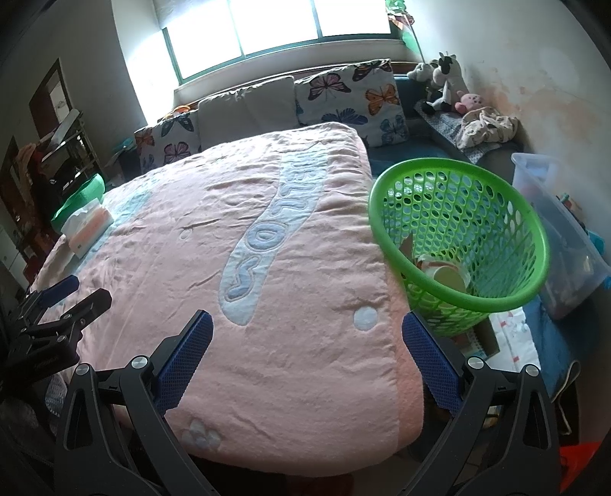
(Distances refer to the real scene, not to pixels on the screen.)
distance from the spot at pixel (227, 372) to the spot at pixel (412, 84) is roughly one thousand four hundred ninety-six millimetres
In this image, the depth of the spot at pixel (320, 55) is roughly one thousand four hundred fifty millimetres.
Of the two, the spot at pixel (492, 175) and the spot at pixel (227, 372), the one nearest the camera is the spot at pixel (227, 372).
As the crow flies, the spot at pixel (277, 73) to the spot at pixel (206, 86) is six hundred fifty-one millimetres.
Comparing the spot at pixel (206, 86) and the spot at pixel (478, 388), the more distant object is the spot at pixel (206, 86).
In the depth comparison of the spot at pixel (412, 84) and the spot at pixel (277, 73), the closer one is the spot at pixel (412, 84).
